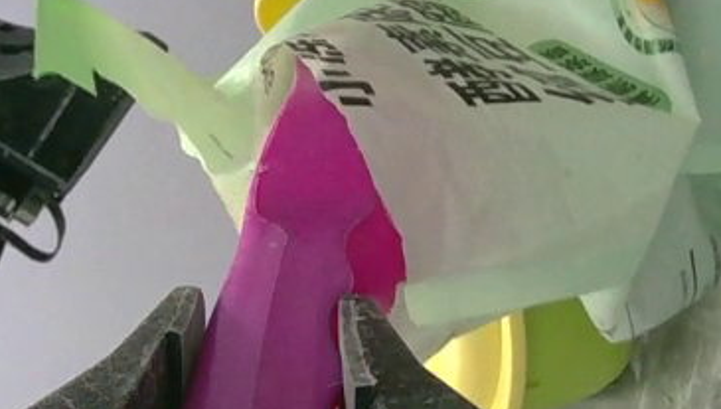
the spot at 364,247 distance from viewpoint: 0.162 m
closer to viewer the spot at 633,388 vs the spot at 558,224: the spot at 558,224
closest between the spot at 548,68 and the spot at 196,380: the spot at 196,380
